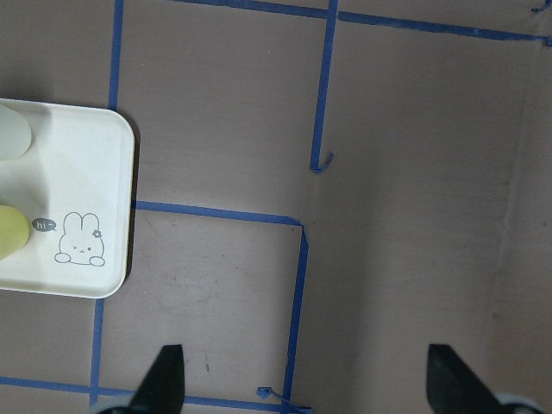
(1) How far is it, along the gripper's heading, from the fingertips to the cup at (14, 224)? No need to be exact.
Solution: Roughly 28 cm ahead of the tips.
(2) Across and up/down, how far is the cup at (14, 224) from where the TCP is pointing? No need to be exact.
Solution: Shift it 31 cm left and 1 cm up.
